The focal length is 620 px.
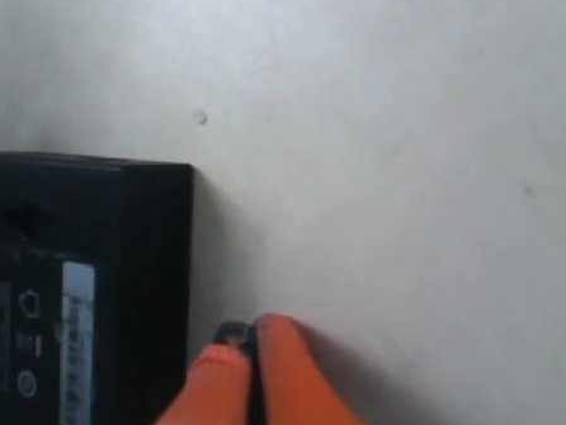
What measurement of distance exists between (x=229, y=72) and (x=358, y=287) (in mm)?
53

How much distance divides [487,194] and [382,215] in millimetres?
19

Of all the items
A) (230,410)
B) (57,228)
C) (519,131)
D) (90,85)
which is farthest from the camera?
(90,85)

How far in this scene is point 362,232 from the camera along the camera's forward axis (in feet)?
0.402

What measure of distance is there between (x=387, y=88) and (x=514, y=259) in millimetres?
38

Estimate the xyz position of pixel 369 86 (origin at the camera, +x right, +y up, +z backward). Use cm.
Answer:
(1.7, 2.4, -12.0)

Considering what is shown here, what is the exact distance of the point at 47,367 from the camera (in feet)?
0.439

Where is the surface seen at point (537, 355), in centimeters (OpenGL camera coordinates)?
(4.3, -2.4, -10.9)

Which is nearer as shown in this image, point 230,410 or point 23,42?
point 230,410

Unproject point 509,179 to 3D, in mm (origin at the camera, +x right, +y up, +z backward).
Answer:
(39, 6, -109)

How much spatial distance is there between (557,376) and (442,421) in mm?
22

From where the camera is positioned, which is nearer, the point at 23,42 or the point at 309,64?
the point at 309,64

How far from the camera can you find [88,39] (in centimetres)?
15.5

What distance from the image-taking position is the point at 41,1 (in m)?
0.162

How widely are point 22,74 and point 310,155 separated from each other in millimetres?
90

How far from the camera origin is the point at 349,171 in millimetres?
123

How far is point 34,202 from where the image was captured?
133 mm

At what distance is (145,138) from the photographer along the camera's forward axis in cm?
14.7

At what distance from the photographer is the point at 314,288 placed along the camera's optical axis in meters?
0.129

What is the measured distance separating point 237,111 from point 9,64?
76 mm

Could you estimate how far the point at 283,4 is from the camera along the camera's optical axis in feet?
0.419

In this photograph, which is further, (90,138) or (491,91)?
(90,138)

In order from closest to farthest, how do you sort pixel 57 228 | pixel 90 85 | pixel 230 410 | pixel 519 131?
pixel 230 410 → pixel 519 131 → pixel 57 228 → pixel 90 85
